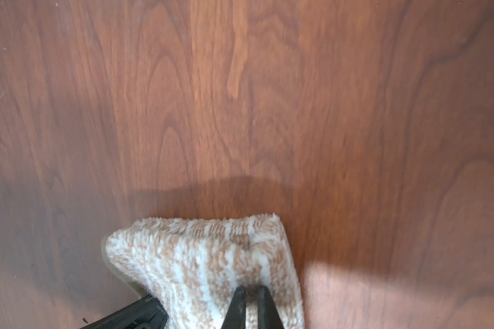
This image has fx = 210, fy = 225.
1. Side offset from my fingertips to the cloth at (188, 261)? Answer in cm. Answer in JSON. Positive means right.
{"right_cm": -3.7}
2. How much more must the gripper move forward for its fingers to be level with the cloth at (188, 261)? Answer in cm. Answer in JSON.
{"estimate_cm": 1.9}
